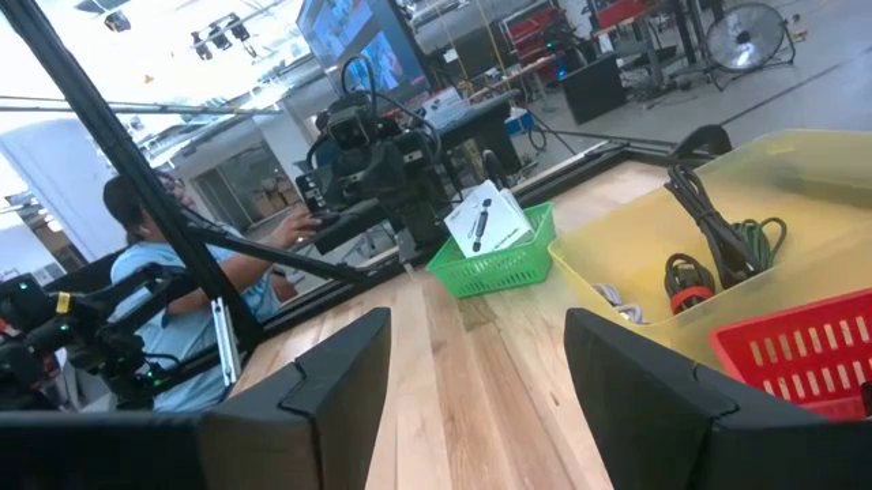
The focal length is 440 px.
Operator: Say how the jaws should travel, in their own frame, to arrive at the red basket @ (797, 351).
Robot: Right: 192 mm, down: 85 mm, forward: 115 mm
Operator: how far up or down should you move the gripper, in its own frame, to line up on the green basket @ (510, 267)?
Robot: Down: 146 mm
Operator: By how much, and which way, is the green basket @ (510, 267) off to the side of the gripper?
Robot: Right: 73 mm
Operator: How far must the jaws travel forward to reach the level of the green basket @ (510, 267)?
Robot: ~380 mm
